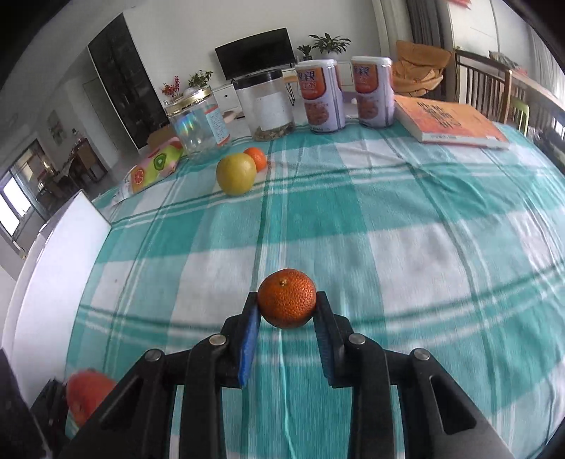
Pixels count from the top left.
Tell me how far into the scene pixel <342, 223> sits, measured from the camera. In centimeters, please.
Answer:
Roughly 19.1 cm
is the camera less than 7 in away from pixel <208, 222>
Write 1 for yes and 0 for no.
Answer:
0
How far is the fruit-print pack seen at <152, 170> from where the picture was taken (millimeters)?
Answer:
Roughly 343 mm
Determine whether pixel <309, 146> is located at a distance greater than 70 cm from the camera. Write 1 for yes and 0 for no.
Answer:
0
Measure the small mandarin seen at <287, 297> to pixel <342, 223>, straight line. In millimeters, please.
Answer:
Roughly 113 mm
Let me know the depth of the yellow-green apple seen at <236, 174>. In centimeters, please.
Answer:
Roughly 22.8 cm
